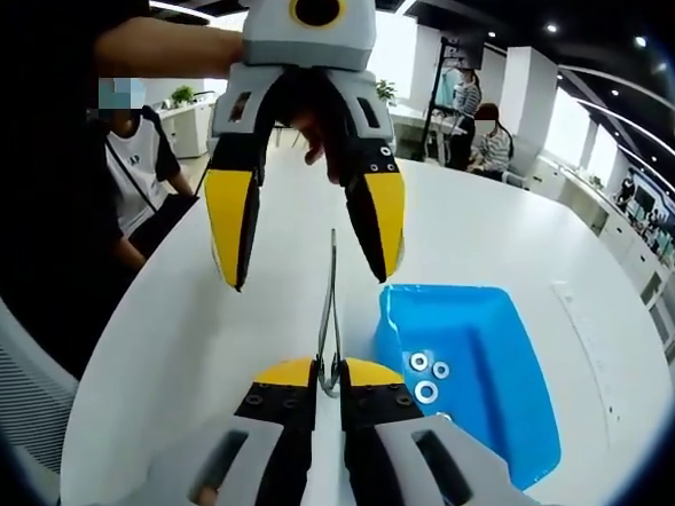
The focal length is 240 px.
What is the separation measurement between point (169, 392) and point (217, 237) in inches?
5.80

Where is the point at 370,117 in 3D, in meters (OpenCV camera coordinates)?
(0.018, -0.074, 0.116)

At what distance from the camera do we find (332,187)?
41.6 cm

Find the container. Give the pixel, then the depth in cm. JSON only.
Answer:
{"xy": [491, 349], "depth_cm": 17.5}

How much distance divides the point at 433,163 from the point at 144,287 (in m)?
2.348

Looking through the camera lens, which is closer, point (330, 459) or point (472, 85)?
point (330, 459)

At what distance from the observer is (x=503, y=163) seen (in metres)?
1.605

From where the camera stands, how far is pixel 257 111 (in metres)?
0.099

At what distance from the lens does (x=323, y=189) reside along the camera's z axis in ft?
1.335

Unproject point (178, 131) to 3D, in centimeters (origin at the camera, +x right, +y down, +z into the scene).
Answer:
(-208.8, -161.3, 239.0)

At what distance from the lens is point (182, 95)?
2.363m

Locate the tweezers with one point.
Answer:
[332, 287]

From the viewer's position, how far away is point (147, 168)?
1.939ft

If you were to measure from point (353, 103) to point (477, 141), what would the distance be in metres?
2.265

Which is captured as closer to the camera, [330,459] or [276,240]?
[330,459]

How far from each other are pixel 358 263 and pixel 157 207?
31.49 inches

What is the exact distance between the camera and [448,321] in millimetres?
196

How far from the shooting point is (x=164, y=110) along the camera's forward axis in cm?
230.7

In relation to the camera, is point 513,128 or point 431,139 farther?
point 513,128
